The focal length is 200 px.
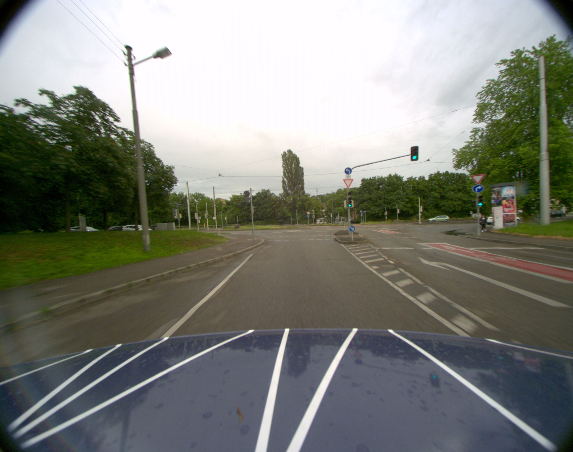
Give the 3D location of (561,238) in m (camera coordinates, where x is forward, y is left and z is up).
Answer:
(10.93, -14.86, -0.58)

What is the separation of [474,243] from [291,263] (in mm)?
12414

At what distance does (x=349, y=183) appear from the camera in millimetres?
16042

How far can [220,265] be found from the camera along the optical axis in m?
8.39

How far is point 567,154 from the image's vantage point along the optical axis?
1531cm

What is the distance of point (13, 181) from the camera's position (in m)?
8.74

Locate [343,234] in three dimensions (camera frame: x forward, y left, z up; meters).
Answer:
(20.89, -5.76, -0.61)

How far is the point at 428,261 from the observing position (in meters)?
7.99

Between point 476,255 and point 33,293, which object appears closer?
point 33,293

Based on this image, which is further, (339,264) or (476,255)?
(476,255)

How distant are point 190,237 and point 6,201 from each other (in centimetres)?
846

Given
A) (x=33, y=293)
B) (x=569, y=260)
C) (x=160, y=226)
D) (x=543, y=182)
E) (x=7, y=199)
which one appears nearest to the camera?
(x=33, y=293)

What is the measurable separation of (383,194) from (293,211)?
2596cm

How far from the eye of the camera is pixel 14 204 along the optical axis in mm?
10020

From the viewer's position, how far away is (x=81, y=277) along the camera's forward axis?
6425mm

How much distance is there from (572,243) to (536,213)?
1371cm

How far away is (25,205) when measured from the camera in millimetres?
10271

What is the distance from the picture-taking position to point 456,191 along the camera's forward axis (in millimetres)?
53448

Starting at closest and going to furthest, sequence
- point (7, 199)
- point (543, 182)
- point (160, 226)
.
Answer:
point (7, 199)
point (543, 182)
point (160, 226)

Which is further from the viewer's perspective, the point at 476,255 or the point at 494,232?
the point at 494,232

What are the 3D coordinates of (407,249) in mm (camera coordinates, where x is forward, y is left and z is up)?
(10932, -6524, -1180)

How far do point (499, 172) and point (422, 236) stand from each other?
432 inches

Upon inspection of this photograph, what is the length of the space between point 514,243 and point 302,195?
5111 cm
